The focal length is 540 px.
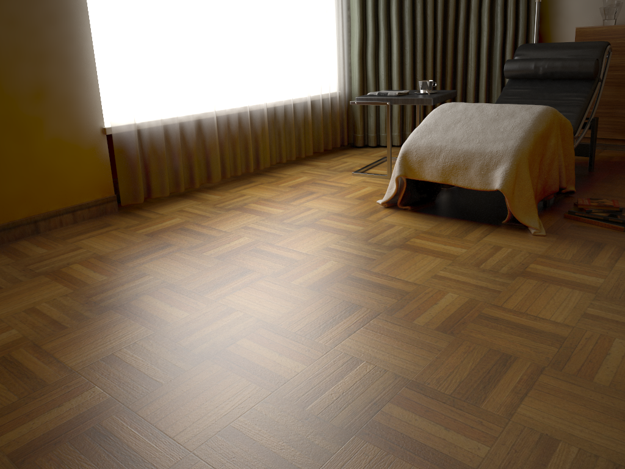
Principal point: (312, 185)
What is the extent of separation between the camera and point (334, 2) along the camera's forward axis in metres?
4.11

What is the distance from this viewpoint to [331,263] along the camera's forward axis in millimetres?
2187

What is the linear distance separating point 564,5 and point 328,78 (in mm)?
2050

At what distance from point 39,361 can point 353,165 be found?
8.74ft

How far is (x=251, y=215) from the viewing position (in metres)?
2.85

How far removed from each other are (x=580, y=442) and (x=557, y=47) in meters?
3.02

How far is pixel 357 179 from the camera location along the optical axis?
3.51 m

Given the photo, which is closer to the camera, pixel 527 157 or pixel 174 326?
pixel 174 326

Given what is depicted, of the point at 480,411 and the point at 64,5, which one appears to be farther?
the point at 64,5

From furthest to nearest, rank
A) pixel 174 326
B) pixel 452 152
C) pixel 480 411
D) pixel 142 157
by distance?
pixel 142 157
pixel 452 152
pixel 174 326
pixel 480 411

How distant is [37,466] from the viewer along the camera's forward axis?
1174 mm

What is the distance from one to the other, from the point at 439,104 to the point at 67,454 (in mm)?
3873

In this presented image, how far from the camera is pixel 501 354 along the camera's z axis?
4.95ft

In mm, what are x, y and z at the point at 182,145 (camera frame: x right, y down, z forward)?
(-782, -243, 3250)

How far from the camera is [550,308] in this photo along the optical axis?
1748mm

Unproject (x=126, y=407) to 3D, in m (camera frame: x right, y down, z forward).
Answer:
(-0.47, 0.56, 1.36)

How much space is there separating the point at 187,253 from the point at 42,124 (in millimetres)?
1031

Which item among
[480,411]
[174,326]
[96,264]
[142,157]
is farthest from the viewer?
[142,157]

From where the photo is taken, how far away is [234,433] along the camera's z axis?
125 centimetres

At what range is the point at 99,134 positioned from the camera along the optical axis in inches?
114

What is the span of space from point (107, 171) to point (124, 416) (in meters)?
1.88

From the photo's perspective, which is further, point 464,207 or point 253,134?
point 253,134

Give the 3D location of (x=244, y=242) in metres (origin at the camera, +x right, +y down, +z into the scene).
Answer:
(-0.31, 0.26, 2.46)
